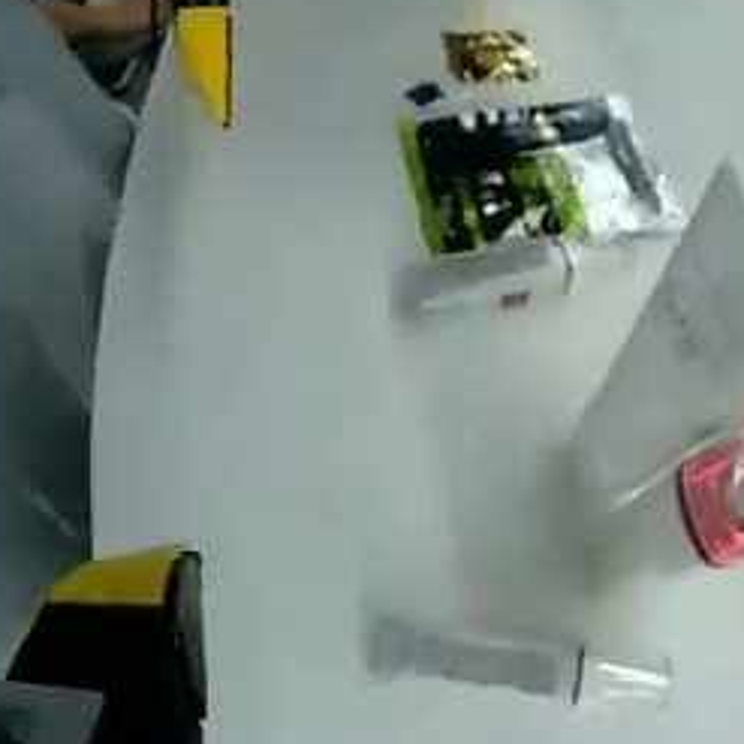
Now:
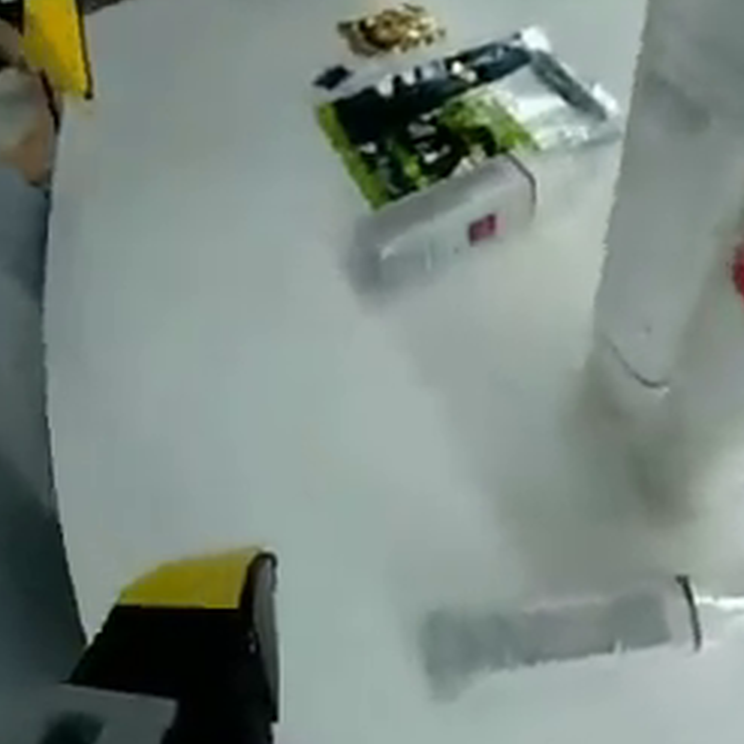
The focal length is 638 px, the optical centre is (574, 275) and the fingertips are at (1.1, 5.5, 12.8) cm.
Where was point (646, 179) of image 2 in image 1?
[644, 366]
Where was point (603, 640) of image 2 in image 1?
[504, 678]
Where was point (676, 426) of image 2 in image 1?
[614, 538]
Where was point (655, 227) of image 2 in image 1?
[639, 402]
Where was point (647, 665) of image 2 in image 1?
[533, 706]
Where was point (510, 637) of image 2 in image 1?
[435, 653]
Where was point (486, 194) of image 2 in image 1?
[526, 272]
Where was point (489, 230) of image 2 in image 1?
[521, 302]
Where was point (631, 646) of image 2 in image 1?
[522, 688]
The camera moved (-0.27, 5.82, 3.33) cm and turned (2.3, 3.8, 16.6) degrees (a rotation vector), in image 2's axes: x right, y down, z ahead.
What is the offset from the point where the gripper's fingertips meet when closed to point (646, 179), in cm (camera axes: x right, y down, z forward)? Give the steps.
In image 1: (644, 366)
Lens distortion: small
Corrected for the turn = (644, 366) rotated by (-2.3, -3.8, -16.6) degrees = (629, 374)
Parallax in y = 374 - 179 = 195 px
Pixels from centre = 374 - 275 = 99 px
Depth = (focal length * move down - pixels from centre * move ahead) / parallax = (638 * 5.82 - 99 * 3.33) / 195 = (3713.16 - 329.67) / 195 = 3383.49 / 195 = 17.4 cm
Right of the camera = (x - centre x) * depth / focal length = (646 - 574) * 17.4 / 638 = 2.0 cm
Down from the camera = (y - centre y) * depth / focal length = (179 - 275) * 17.4 / 638 = -2.6 cm
From the fingertips = (right, down, depth) - fingertips = (2.0, -2.6, 17.4) - (1.1, 5.5, 12.8) = (0.9, -8.1, 4.6) cm
Is that point where the fingertips would close? no
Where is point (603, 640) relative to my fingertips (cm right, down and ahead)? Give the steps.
In image 1: (504, 678)
Lens distortion: too large to triangulate
Depth by eye: about 17.4 cm
Right of the camera: about 0.9 cm
Down from the camera: about 11.3 cm
From the fingertips = (right, down, depth) - fingertips = (0.9, 11.3, 17.4) - (1.1, 5.5, 12.8) = (-0.2, 5.8, 4.6) cm
Is that point where the fingertips would close? no
